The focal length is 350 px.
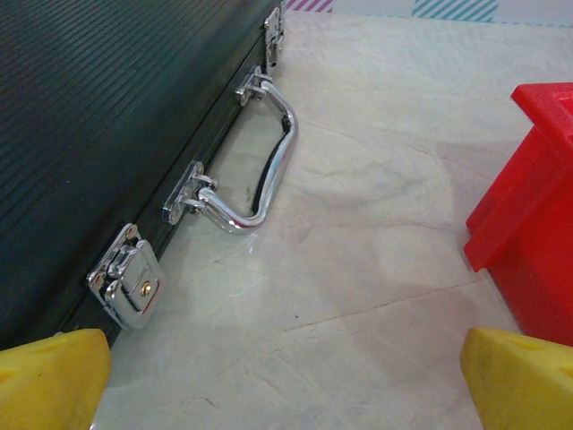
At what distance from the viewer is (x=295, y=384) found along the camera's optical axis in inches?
5.44

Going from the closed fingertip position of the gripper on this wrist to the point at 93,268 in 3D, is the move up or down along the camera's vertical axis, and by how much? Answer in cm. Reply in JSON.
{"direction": "up", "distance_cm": 1.9}

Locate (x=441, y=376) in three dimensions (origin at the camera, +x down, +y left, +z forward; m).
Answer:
(0.065, -0.065, 0.141)

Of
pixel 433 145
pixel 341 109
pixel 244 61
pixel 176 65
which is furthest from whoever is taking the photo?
pixel 341 109

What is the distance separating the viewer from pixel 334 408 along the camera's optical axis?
0.133 meters

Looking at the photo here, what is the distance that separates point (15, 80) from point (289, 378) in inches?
6.37

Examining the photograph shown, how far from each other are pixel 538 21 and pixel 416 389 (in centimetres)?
43.3

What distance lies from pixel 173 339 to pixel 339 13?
356mm

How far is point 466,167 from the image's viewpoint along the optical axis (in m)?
0.220

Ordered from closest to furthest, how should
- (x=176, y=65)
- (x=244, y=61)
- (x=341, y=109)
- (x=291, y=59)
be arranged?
(x=176, y=65)
(x=244, y=61)
(x=341, y=109)
(x=291, y=59)

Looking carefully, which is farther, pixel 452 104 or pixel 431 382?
pixel 452 104

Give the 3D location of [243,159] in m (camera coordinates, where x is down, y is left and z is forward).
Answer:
(-0.035, 0.023, 0.218)

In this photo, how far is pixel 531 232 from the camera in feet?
0.465

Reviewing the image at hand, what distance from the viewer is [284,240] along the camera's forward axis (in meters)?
0.181

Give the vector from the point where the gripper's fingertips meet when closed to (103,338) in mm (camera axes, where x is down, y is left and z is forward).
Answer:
(-3, 48, -1)

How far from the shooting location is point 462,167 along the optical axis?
8.66 inches

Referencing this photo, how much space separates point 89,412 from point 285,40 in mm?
320

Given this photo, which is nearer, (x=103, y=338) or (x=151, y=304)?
(x=103, y=338)

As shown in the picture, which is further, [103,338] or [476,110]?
[476,110]

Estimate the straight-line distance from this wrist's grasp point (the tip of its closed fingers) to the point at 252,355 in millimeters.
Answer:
58

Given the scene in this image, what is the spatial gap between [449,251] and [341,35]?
9.67 inches

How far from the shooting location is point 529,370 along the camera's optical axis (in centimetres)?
7.0

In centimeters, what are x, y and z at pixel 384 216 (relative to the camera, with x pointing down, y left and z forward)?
(0.0, -5.7, 19.3)

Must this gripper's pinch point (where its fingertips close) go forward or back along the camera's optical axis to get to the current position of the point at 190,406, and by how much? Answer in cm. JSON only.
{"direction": "forward", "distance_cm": 3.9}

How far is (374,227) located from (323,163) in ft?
0.181

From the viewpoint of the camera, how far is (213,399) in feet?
0.439

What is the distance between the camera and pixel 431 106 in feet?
0.859
